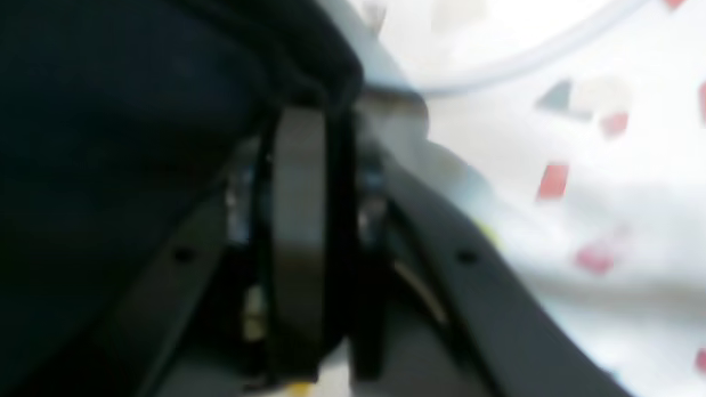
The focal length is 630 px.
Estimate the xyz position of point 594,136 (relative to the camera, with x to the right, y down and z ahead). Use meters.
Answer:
(0.050, -0.013, 0.133)

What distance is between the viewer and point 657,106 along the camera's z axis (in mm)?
130

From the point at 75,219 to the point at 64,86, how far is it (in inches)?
1.21

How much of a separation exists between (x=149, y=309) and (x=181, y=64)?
0.073 m

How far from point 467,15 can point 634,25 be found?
0.033 meters

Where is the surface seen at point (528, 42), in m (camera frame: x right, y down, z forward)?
(0.036, -0.032, 0.133)

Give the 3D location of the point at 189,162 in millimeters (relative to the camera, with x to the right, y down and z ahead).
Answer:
(-36, -8, 138)

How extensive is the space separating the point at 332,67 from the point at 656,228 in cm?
7.6

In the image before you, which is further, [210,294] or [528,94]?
[528,94]

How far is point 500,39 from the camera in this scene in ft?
0.439

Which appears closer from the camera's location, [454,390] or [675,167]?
[454,390]

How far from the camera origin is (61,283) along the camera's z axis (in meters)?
0.146

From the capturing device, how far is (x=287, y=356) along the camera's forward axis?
9.7 centimetres

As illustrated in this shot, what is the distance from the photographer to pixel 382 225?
90 millimetres

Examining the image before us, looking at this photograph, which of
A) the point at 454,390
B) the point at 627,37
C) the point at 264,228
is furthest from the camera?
the point at 627,37

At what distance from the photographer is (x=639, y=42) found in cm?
12.9

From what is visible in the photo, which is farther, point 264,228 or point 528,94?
point 528,94

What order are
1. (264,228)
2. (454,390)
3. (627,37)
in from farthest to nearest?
1. (627,37)
2. (264,228)
3. (454,390)

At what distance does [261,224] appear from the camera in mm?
95

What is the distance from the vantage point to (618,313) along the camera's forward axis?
138mm

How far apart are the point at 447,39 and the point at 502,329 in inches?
3.17

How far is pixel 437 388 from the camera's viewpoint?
0.079 meters

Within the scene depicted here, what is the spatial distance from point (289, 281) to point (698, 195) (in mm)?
90
